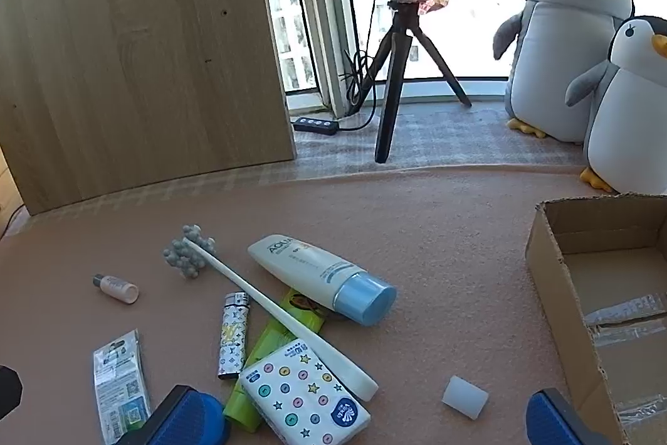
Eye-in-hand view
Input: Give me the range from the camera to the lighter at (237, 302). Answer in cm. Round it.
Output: approximately 33cm
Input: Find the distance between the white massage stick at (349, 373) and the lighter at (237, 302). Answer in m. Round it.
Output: approximately 0.13m
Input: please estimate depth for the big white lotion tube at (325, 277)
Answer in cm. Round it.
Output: approximately 30cm
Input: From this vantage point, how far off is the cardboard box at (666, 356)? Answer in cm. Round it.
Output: approximately 24cm
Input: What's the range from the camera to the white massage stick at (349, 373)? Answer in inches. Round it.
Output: approximately 10in
